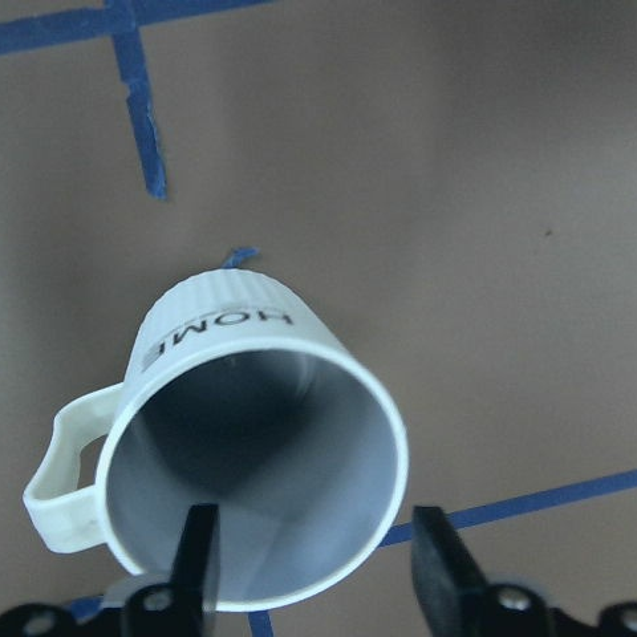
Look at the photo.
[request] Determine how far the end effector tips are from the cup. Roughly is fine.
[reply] 10 cm.
